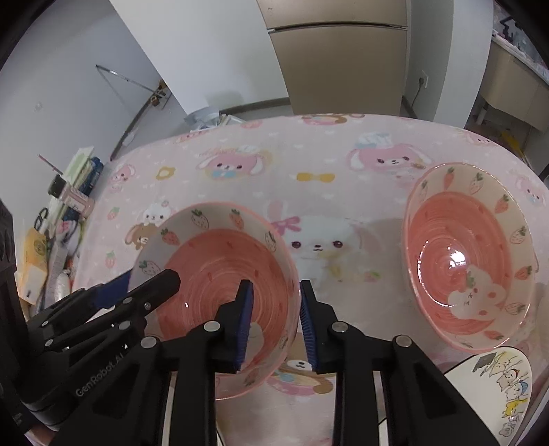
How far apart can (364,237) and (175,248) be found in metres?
0.15

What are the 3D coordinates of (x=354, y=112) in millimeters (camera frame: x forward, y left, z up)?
(856, -376, 524)

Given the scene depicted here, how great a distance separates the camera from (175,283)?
13.5 cm

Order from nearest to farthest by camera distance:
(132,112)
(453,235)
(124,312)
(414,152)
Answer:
(124,312), (453,235), (414,152), (132,112)

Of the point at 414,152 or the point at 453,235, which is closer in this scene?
the point at 453,235

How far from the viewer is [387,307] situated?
13.4 cm

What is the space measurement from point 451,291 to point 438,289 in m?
0.01

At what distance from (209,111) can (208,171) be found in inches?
49.08

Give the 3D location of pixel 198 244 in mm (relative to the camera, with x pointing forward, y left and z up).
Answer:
(147, 55, -15)

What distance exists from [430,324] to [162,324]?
16.7cm

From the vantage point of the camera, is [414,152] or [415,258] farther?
[414,152]

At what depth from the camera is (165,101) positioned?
2156 mm

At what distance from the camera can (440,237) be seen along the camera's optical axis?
13.9 centimetres

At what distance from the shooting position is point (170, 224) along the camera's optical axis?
0.441ft

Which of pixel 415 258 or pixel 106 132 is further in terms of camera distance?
pixel 106 132

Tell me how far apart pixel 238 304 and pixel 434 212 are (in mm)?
152

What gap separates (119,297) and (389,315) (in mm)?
206

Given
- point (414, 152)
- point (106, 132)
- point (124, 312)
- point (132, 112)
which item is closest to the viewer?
point (124, 312)

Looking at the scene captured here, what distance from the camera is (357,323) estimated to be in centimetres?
13.5

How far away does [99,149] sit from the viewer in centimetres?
174.3

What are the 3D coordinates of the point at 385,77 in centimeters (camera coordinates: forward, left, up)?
(63.7, -45.5, 60.5)

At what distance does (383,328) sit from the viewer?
0.420ft

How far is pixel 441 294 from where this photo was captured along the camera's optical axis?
0.406 ft
